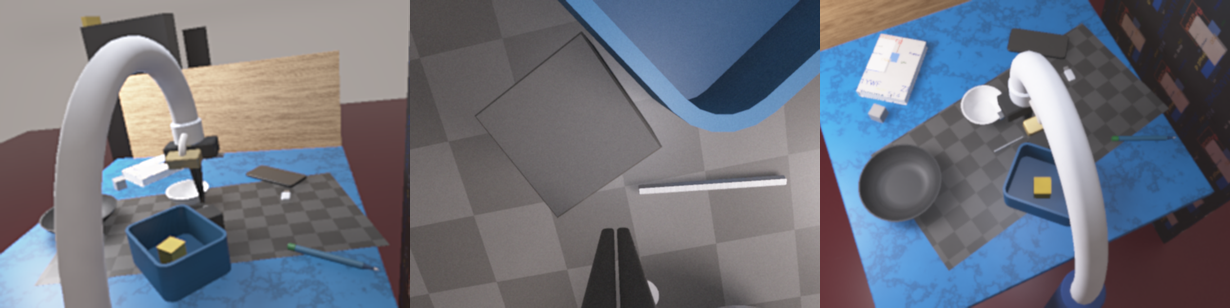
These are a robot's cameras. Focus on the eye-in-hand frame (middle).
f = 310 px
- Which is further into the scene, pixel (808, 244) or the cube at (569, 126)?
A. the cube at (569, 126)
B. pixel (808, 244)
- B
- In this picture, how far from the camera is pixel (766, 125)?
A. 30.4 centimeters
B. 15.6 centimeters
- B
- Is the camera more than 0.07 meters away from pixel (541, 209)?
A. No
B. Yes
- B
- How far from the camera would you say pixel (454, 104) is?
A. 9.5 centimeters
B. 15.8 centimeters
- B
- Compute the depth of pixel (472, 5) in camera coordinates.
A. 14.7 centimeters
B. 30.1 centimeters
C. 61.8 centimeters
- A
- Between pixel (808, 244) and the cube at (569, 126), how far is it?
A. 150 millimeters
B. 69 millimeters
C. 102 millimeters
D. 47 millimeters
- A
